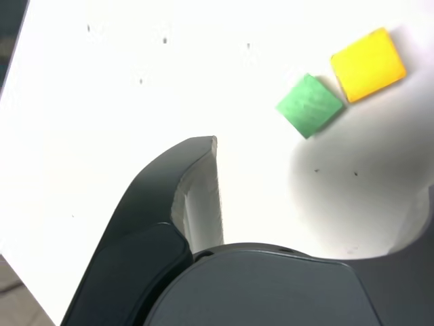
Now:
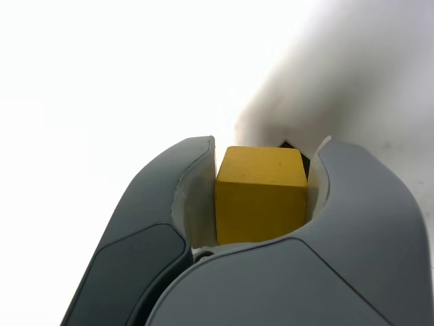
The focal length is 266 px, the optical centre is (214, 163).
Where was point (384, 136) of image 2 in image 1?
out of view
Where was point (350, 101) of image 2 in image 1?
out of view
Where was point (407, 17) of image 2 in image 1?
out of view
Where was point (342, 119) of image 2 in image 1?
out of view
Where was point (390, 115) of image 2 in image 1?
out of view
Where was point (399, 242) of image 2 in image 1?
on the gripper
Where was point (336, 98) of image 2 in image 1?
out of view
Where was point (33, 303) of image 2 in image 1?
out of view
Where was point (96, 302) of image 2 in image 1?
on the gripper
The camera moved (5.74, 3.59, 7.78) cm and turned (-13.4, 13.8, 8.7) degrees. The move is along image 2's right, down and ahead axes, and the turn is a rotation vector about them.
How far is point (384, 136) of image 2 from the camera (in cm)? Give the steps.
Same point in image 1: out of view, so can't triangulate
Depth: about 21.1 cm
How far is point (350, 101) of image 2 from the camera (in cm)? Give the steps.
Same point in image 1: out of view, so can't triangulate
Depth: about 20.3 cm
